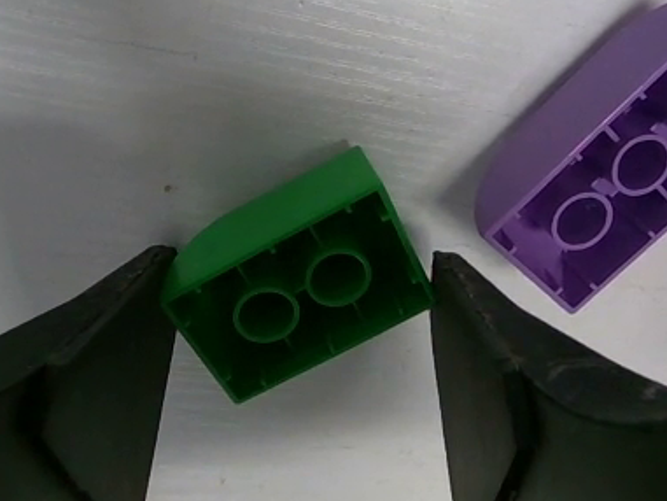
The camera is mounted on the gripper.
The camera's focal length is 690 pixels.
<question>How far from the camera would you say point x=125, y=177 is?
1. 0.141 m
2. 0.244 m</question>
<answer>1</answer>
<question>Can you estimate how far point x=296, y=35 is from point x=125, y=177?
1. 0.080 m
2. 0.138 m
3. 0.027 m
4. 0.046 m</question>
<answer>4</answer>
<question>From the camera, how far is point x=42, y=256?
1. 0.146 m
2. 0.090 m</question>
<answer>1</answer>
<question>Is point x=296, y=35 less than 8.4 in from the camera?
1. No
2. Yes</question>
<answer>2</answer>
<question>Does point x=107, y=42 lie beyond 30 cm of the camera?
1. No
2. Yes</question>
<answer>1</answer>
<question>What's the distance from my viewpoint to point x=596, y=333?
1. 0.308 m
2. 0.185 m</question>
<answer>2</answer>
